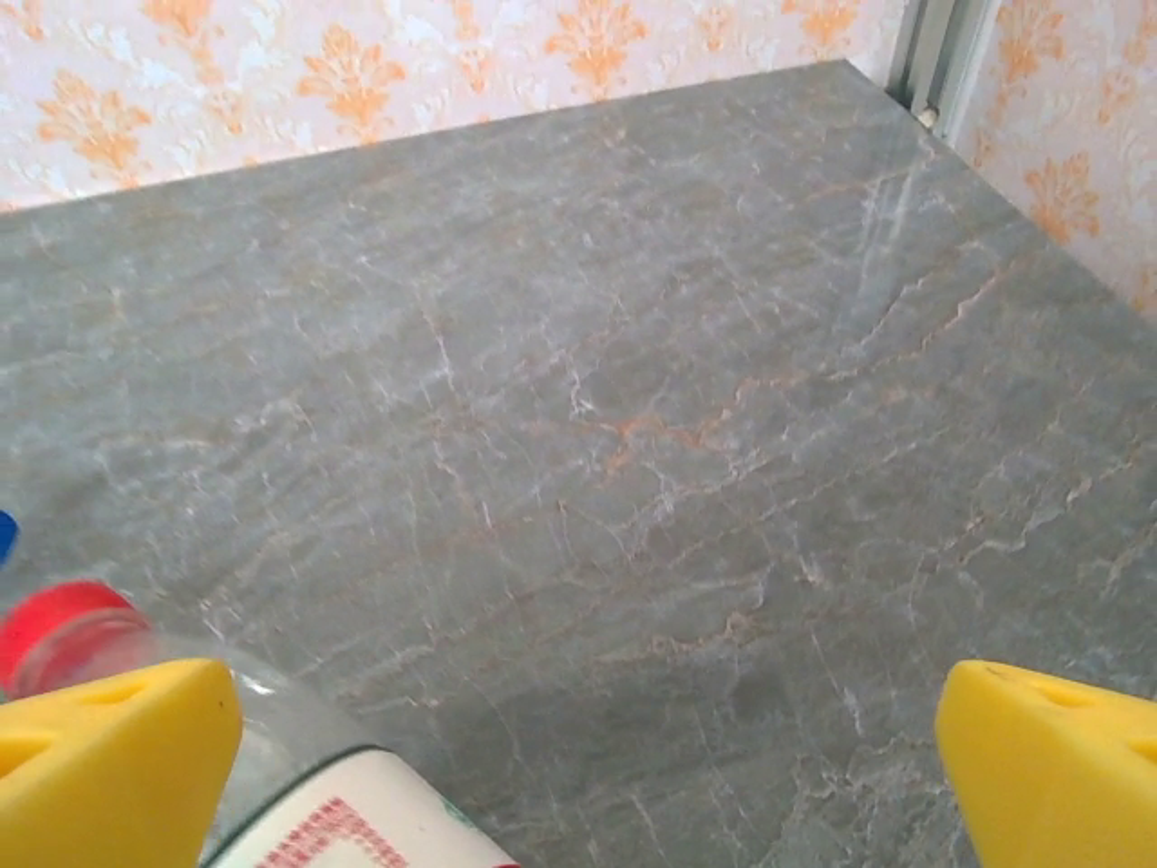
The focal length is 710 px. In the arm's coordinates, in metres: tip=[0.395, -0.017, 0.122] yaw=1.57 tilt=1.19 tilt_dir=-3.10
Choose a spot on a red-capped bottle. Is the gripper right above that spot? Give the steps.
Red-capped bottle: pixel (73, 633)
Spot straight below the gripper: (634, 857)
Gap right in the picture ≈ -0.135 m
Gap up in the picture ≈ 0.041 m
Picture right, in the arm's axes = (cos(yaw), sin(yaw)) = (cos(1.57), sin(1.57)) = (0.001, 1.000)
Picture up, in the arm's axes = (-sin(yaw), cos(yaw)) = (-1.000, 0.001)
Move = gap right × picture right + gap up × picture up = -0.135 × (0.001, 1.000) + 0.041 × (-1.000, 0.001) = (-0.041, -0.135) m
Goal = tip + move = (0.395, -0.017) + (-0.041, -0.135) = (0.354, -0.152) m
Length of the move = √((-0.041)² + (-0.135)²) = 0.141 m
Lined up (within 0.02 m)? 0.141 ≥ 0.02, so no
